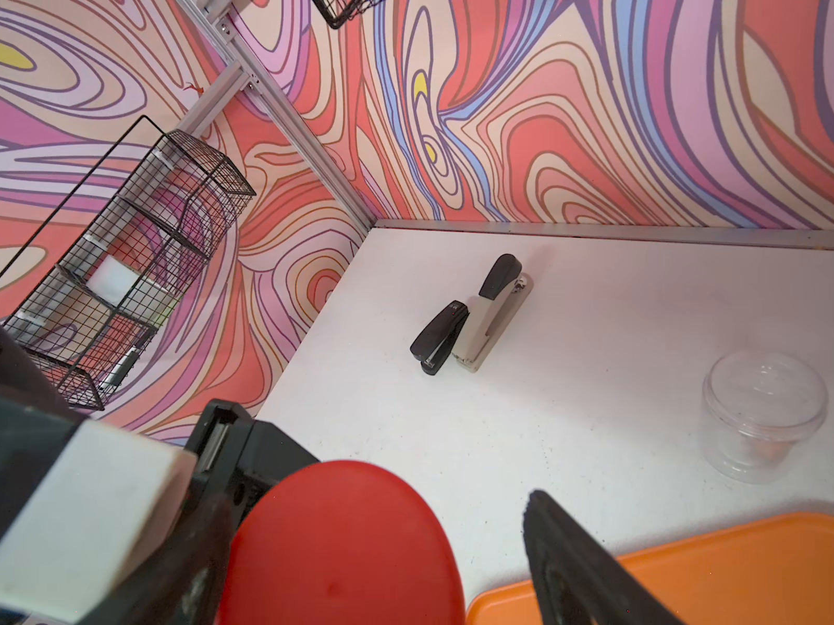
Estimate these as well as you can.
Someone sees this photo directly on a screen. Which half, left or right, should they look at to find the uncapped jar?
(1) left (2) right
2
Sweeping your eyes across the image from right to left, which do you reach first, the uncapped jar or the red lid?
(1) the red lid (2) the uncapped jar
2
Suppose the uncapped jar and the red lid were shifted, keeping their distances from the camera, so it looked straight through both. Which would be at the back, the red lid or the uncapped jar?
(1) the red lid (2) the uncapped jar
2
